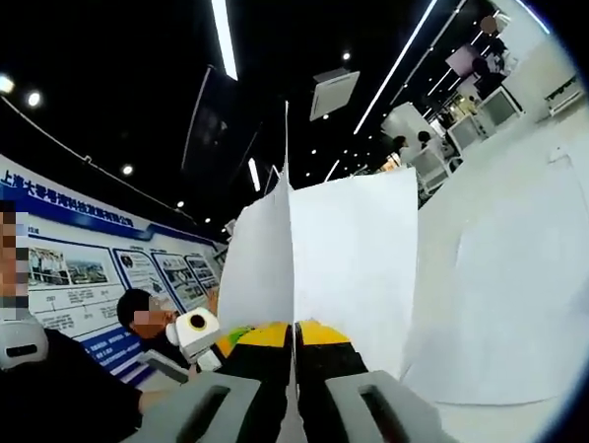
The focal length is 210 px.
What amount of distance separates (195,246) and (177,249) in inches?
37.85

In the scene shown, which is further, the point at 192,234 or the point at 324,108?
the point at 192,234

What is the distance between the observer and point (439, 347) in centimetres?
10.9

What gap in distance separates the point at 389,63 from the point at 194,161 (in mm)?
4363

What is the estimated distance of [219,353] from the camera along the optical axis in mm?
181

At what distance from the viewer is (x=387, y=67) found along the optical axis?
309.7 cm

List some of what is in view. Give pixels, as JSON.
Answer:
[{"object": "seated person", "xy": [140, 320]}, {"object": "white table", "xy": [475, 183]}, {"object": "blue wall display", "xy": [65, 256]}]

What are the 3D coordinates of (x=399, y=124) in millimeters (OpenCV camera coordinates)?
(3244, -3019, 5353)

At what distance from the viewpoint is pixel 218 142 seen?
0.757 meters

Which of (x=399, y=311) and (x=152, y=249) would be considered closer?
(x=399, y=311)

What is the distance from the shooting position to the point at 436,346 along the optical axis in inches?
4.44

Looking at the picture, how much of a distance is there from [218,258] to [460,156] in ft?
17.511

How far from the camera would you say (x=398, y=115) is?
17.554 ft

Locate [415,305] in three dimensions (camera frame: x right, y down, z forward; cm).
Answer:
(13.5, 9.2, 19.0)

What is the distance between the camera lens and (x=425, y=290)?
19.9 cm

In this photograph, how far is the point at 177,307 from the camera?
6.788 ft

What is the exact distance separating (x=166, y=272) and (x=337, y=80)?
3.680 m

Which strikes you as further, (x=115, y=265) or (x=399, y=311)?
(x=115, y=265)
